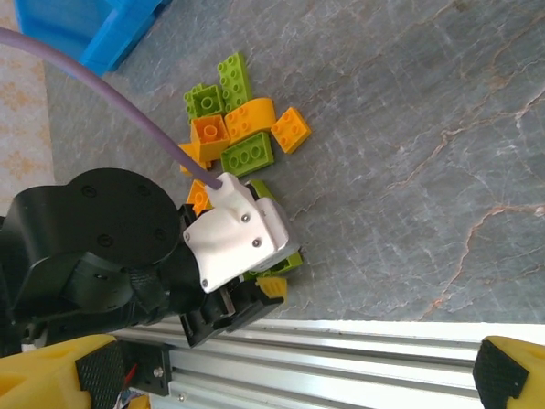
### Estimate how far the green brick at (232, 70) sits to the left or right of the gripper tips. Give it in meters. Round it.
left by 0.07 meters

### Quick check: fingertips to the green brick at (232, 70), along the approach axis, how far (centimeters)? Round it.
34 centimeters

